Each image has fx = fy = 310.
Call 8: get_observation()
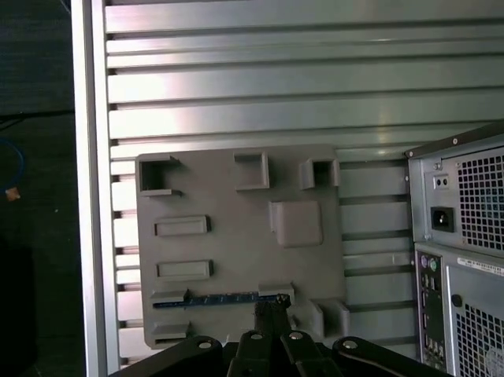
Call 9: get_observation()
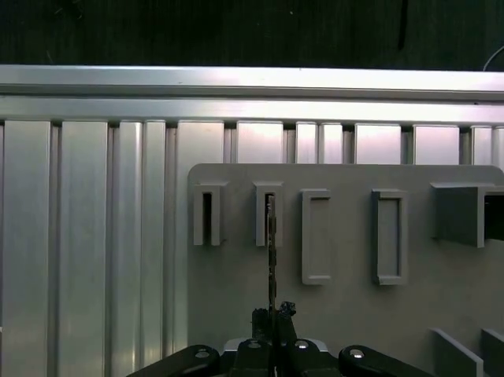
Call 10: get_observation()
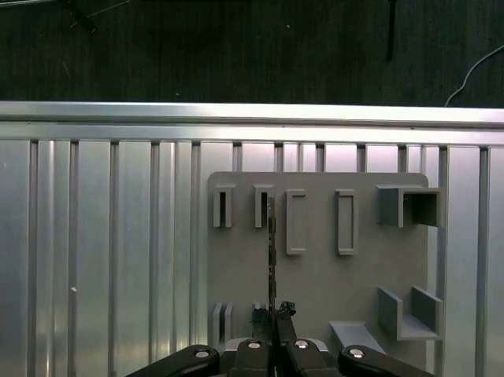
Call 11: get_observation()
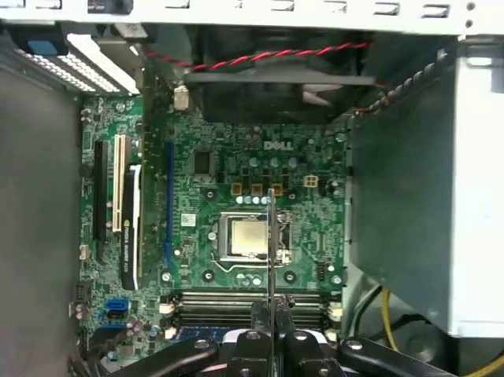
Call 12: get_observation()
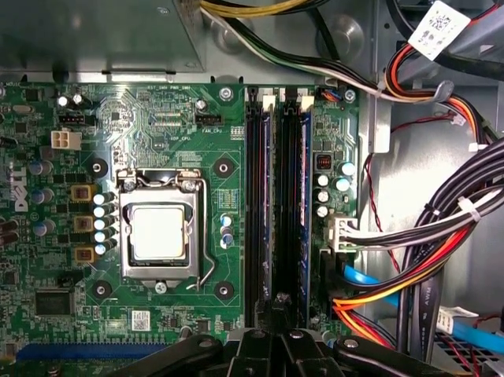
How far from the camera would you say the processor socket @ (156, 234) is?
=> 7.2 inches
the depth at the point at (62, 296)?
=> 7.5 inches
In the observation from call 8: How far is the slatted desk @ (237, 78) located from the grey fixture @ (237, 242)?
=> 7.1 inches
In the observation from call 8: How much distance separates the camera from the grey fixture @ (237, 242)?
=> 13.2 inches
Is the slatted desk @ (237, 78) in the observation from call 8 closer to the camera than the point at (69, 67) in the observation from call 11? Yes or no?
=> no
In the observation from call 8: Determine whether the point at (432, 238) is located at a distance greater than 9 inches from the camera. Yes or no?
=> yes
